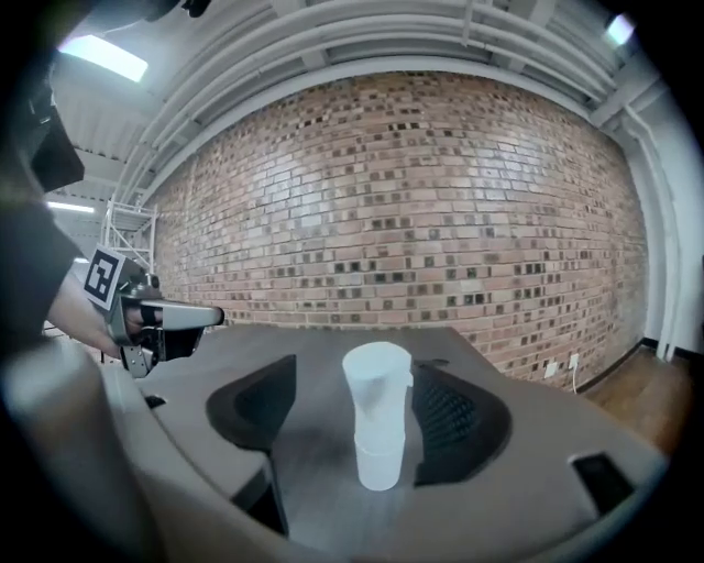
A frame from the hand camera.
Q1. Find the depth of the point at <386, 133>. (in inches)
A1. 27.6 in from the camera.

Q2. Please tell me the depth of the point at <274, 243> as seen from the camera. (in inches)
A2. The point at <274, 243> sits about 33.4 in away.

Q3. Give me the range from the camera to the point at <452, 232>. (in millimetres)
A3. The depth is 668 mm.

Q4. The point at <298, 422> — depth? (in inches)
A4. 10.1 in.

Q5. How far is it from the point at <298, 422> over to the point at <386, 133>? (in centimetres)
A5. Just about 116.9 cm.

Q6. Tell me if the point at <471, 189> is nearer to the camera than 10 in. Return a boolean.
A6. false

